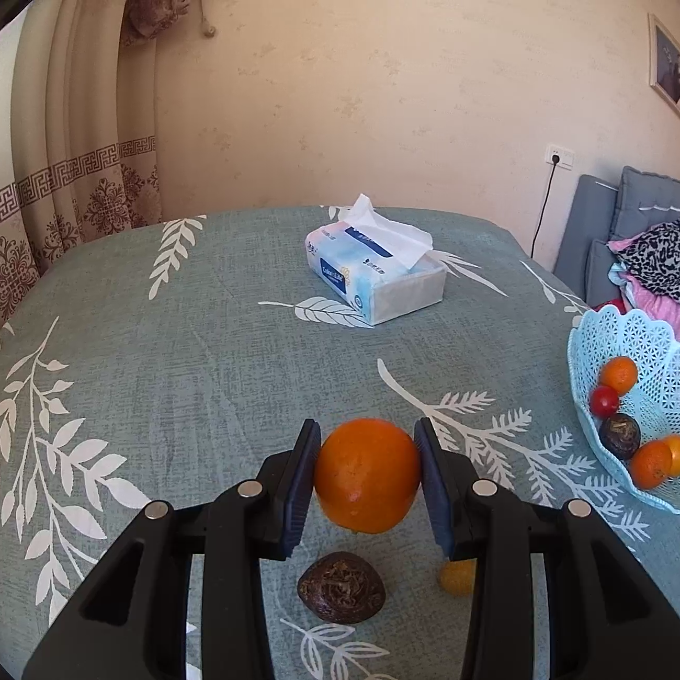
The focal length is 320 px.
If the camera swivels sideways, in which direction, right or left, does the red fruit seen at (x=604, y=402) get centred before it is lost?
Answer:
right
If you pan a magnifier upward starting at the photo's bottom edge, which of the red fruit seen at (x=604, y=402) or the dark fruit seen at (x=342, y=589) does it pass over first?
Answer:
the dark fruit
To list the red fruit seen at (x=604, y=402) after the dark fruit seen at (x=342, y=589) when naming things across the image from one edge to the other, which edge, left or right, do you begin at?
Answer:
left
